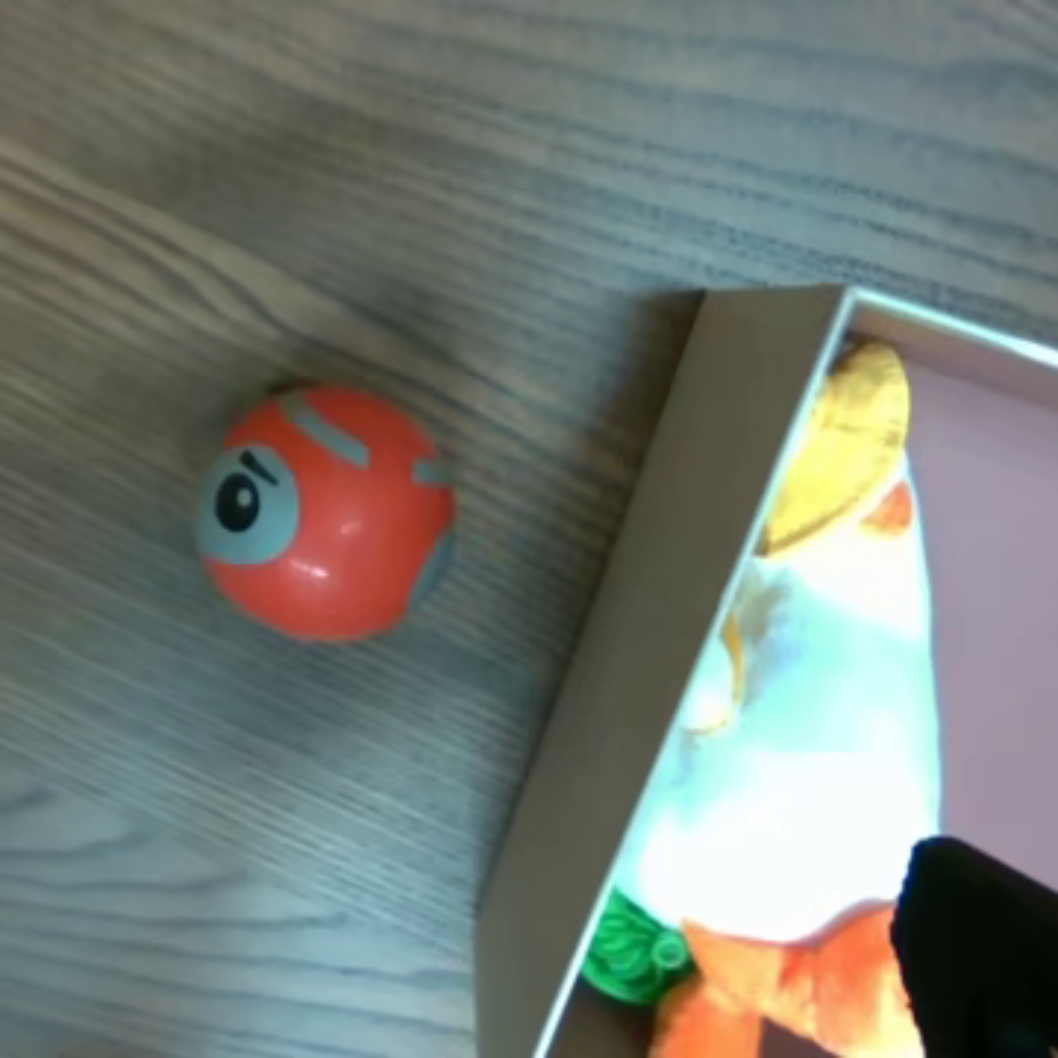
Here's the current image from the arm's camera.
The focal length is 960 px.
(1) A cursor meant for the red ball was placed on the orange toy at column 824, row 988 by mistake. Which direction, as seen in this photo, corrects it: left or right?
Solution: Left
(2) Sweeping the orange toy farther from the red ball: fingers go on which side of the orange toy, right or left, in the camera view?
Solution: Left
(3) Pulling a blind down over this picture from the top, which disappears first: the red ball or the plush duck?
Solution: The red ball
